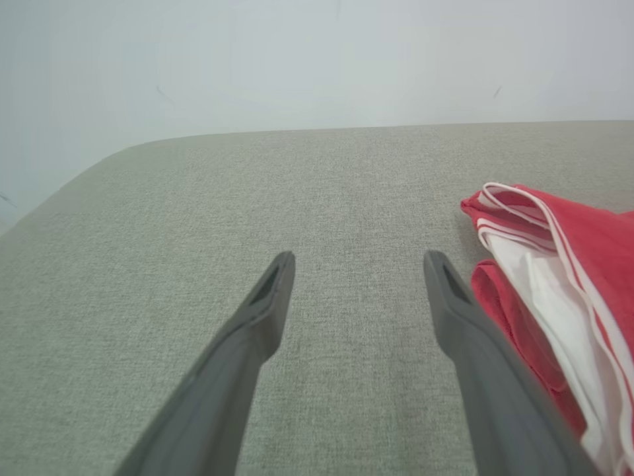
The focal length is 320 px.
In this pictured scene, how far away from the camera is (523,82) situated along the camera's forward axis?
0.521 m

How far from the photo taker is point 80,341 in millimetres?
193

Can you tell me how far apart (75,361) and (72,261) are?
3.79 inches

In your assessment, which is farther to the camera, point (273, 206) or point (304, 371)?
point (273, 206)

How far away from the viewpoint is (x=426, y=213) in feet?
0.769

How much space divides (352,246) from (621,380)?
0.155m

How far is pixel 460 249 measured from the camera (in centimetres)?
20.2

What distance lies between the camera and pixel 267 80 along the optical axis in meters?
0.576

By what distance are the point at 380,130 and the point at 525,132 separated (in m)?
0.167

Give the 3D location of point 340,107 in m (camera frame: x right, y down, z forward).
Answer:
(0.043, -0.237, 0.587)

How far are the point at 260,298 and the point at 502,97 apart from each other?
24.84 inches

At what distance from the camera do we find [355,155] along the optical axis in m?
0.331

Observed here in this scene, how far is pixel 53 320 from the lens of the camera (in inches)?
8.21

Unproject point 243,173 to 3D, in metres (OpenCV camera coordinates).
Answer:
(-0.071, -0.063, 0.324)

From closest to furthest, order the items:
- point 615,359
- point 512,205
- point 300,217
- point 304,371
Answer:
point 615,359, point 304,371, point 512,205, point 300,217

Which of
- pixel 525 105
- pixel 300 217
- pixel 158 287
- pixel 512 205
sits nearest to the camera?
pixel 512 205

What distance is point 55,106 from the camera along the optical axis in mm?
622

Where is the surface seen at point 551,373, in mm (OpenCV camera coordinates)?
(105, 61, 127)

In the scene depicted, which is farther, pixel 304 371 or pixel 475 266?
pixel 475 266

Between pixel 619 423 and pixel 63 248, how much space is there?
1.180ft

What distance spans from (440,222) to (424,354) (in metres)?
0.104

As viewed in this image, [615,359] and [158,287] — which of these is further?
[158,287]

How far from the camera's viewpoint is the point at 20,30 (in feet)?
1.819
